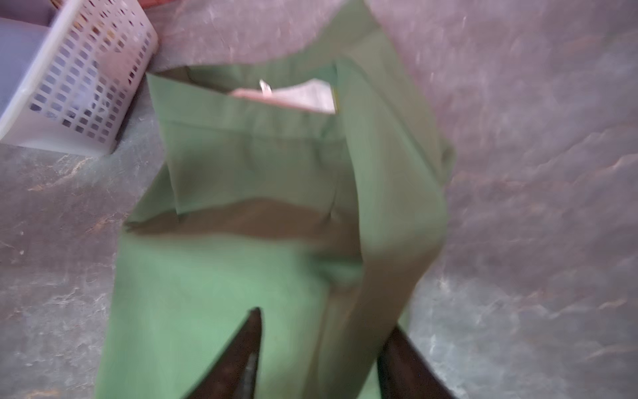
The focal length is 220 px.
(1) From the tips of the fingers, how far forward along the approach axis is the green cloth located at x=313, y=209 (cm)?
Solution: 9.4 cm
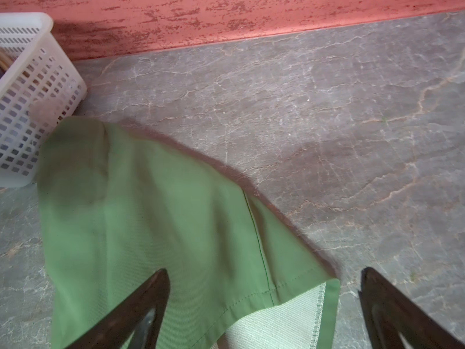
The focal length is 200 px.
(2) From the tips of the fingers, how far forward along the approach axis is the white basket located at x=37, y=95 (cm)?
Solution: 23.7 cm
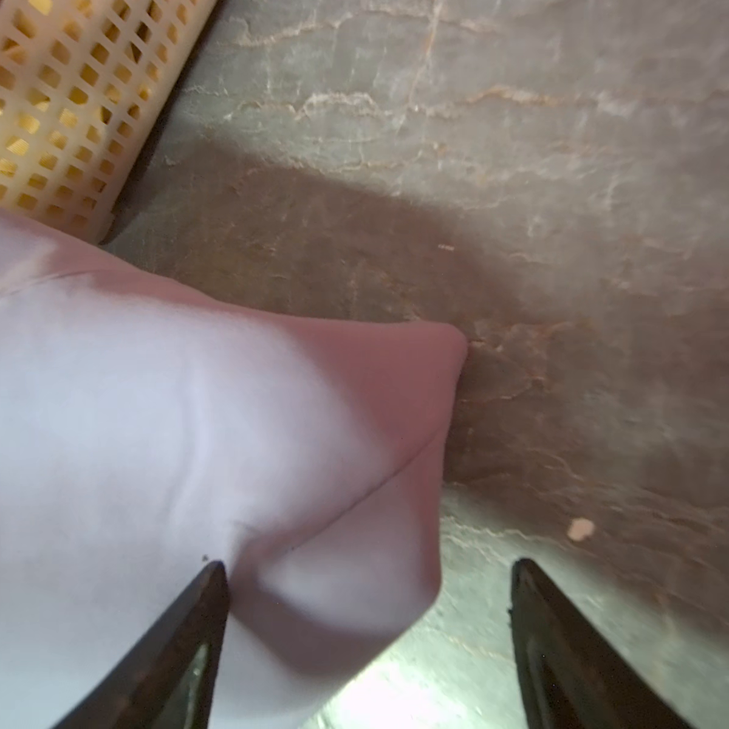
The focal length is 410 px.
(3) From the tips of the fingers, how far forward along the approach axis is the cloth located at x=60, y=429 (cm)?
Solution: 1.8 cm
